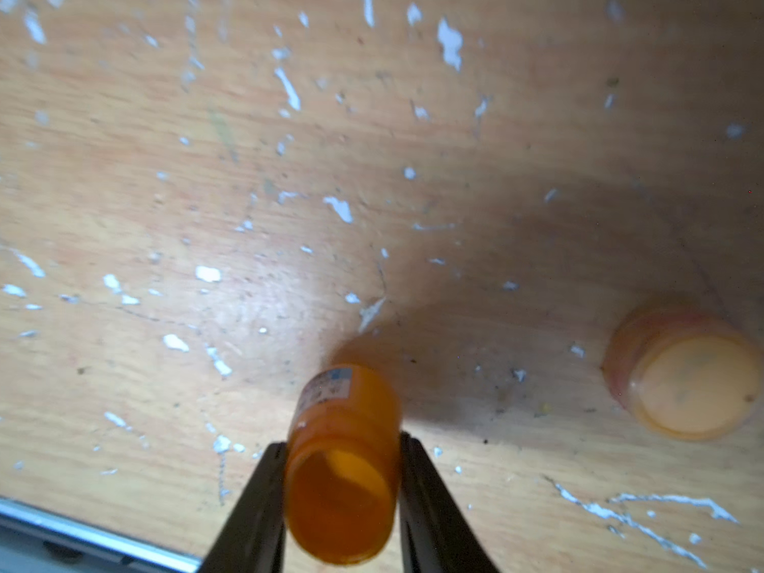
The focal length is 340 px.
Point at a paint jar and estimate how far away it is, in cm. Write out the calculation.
Position in the image: (342, 482)
Edge pixels: (287, 459), (400, 469)
Apparent span = √((400 - 287)² + (469 - 459)²) = 113 px
Physical span ≈ 2.7 cm
Distance from the camera = focal length · physical span / apparent span = 340 · 2.7 / 113 = 8.1 cm
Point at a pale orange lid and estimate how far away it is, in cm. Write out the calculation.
Position in the image: (698, 383)
Edge pixels: (687, 337), (707, 438)
Apparent span = √((707 - 687)² + (438 - 337)²) = 103 px
Physical span ≈ 2.9 cm
Distance from the camera = focal length · physical span / apparent span = 340 · 2.9 / 103 = 9.6 cm
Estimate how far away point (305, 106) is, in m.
0.10
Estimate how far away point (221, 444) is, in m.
0.13
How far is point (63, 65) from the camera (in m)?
0.11
